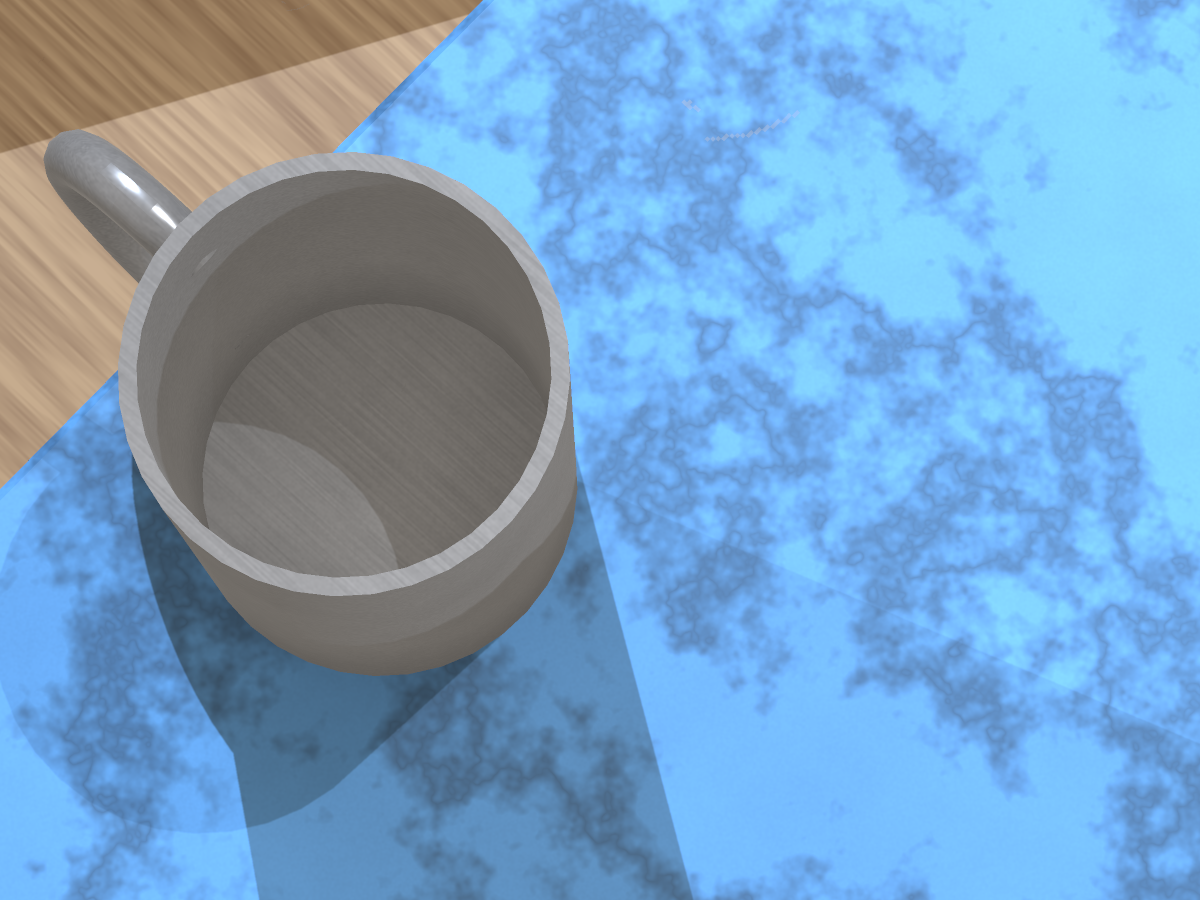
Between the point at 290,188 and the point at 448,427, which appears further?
the point at 448,427

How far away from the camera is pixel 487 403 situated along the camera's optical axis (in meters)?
0.761

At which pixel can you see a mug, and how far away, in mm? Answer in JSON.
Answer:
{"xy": [342, 397], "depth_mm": 761}

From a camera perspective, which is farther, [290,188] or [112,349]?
[112,349]

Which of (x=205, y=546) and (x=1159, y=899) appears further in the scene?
(x=1159, y=899)

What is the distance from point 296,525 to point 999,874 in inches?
5.70

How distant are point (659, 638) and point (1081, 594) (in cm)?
7.9

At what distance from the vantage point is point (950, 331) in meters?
0.767

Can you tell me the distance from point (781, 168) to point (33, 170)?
1007 mm

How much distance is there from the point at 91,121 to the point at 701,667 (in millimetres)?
1030

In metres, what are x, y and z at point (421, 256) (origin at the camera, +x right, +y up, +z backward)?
(-0.031, 0.034, -0.718)

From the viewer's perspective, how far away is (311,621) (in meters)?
0.686

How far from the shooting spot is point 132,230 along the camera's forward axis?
67.6 cm

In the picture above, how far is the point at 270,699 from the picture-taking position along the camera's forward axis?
0.756 metres

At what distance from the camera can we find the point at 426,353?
30.02 inches

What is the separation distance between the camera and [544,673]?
75.6cm

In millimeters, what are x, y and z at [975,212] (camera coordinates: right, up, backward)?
(71, 45, -771)

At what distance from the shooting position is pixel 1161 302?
30.22 inches
